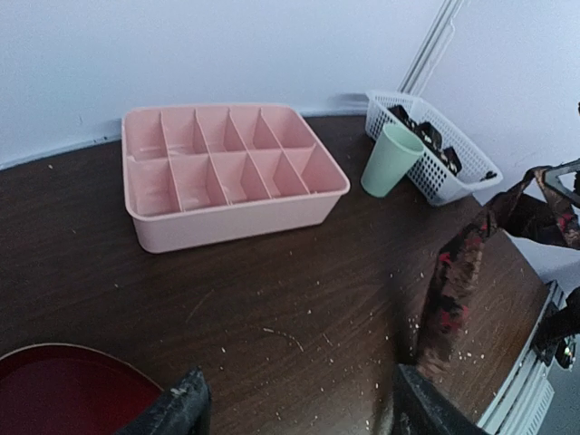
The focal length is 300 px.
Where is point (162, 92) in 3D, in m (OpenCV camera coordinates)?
(-0.255, -0.250, 0.496)

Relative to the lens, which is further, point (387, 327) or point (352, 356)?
point (387, 327)

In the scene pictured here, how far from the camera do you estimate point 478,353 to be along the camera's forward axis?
0.414 metres

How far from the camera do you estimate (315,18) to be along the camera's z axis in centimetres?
53.8

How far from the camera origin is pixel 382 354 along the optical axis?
37.2 centimetres

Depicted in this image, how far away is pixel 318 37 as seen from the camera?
0.582 m

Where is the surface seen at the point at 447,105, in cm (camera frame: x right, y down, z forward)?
(44.5, -36.2, 79.1)

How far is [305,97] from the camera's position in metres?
0.705

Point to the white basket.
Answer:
[430, 149]

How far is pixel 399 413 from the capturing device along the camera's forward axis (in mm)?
86

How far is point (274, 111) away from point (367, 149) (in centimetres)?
26.6

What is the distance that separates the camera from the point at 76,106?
0.407m

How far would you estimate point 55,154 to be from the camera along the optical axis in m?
0.408

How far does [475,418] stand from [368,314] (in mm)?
239

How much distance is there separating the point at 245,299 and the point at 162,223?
0.137 meters

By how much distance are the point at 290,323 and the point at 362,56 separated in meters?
0.667

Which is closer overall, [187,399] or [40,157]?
[187,399]

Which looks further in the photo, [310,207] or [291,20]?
[291,20]
